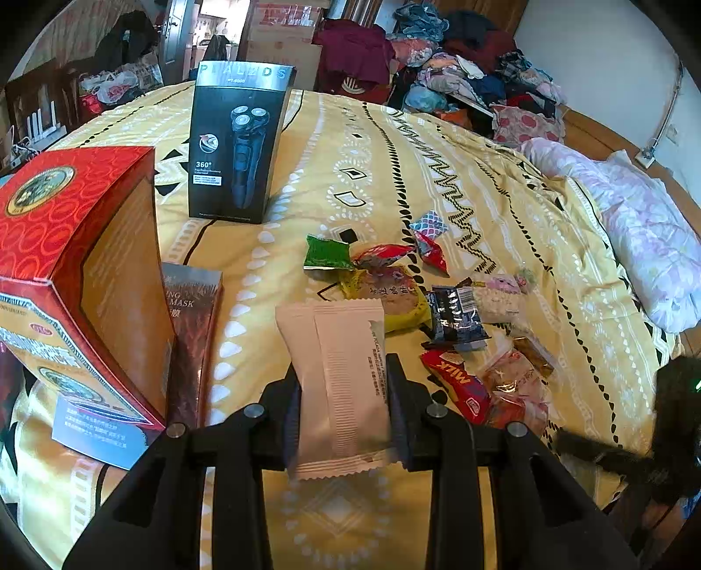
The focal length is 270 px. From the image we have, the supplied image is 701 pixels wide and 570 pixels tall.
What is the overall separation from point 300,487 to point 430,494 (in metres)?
0.10

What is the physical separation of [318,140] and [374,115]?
0.49 metres

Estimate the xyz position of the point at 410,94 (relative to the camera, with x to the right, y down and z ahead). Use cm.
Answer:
(37.4, -120.3, 129.1)

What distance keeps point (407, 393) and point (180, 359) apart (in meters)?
0.16

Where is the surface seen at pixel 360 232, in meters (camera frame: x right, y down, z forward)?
(0.014, -0.075, 0.335)

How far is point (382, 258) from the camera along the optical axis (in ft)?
0.90

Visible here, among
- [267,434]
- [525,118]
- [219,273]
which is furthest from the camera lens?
[525,118]

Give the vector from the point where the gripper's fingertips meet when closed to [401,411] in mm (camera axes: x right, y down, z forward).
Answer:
(17, 4, -49)

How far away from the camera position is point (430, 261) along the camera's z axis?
0.33m

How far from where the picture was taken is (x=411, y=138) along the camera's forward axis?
748mm

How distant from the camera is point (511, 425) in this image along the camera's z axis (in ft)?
0.21

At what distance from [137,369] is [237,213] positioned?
0.24 meters

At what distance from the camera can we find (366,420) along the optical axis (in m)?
0.10

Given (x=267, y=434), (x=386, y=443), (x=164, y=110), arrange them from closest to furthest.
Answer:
(x=267, y=434) < (x=386, y=443) < (x=164, y=110)

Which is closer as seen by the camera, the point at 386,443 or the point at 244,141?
the point at 386,443

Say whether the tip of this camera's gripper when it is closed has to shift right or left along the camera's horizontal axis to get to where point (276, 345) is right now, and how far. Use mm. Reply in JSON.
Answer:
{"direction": "left", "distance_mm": 58}

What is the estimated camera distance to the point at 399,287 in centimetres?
26.9

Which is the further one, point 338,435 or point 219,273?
point 219,273

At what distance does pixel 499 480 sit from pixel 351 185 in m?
0.43

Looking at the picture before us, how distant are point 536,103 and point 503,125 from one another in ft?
1.02

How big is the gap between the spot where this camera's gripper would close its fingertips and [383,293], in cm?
13.6

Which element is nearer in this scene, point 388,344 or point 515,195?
point 388,344

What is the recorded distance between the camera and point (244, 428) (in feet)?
0.23

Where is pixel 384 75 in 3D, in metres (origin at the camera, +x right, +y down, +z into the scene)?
(0.196, -1.210, 1.138)

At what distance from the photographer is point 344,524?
0.421ft

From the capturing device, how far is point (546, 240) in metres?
0.51

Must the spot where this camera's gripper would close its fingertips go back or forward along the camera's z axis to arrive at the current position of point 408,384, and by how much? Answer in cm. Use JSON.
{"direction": "back", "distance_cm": 3.5}
